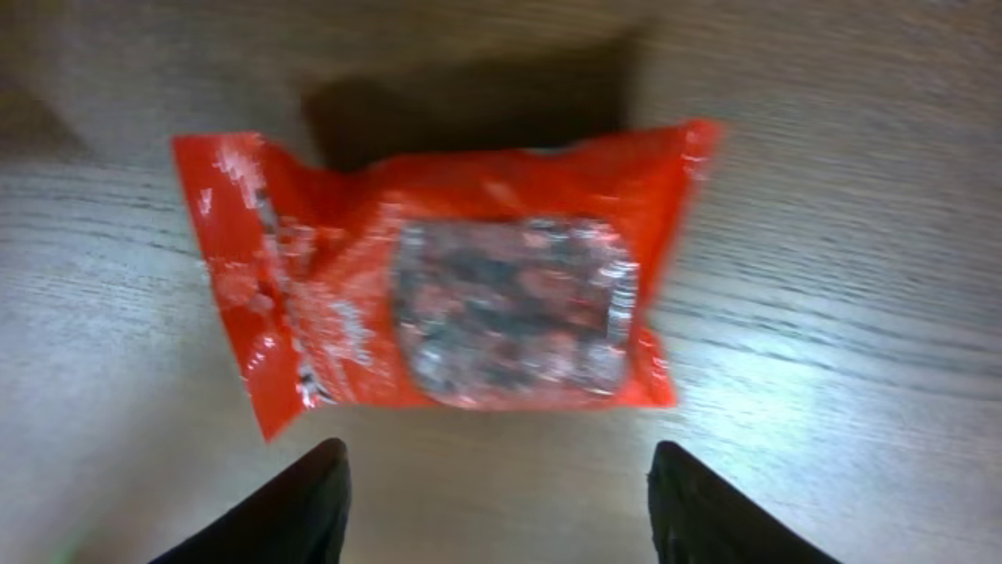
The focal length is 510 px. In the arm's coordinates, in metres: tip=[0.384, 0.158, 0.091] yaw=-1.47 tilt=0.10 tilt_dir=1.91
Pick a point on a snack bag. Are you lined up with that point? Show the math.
Snack bag: pixel (436, 279)
Where the gripper would land: (514, 330)
Gap right in the image ≈ -0.022 m
Gap up in the image ≈ 0.013 m
Image right, in the arm's axes = (cos(yaw), sin(yaw)) = (cos(-1.47), sin(-1.47)) = (0.101, -0.995)
Image up, in the arm's axes = (-sin(yaw), cos(yaw)) = (0.995, 0.101)
Move = gap right * image right + gap up * image up = -0.022 * (0.101, -0.995) + 0.013 * (0.995, 0.101) = (0.011, 0.023) m
New position = tip + move = (0.384, 0.158) + (0.011, 0.023) = (0.395, 0.181) m
Length of the move = sqrt(0.011^2 + 0.023^2) = 0.025 m
Lined up (within 0.02 m)? 0.025 >= 0.02, so no
